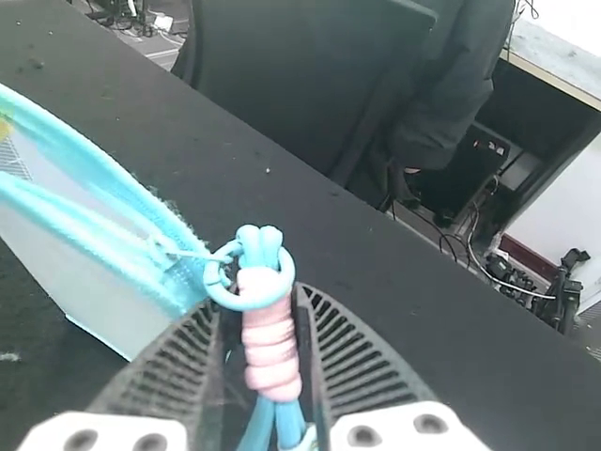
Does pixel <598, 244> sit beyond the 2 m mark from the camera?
No
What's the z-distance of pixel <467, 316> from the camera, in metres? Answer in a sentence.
I'd estimate 0.39 m.
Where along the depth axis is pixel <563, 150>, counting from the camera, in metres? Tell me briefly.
Looks like 1.21 m.
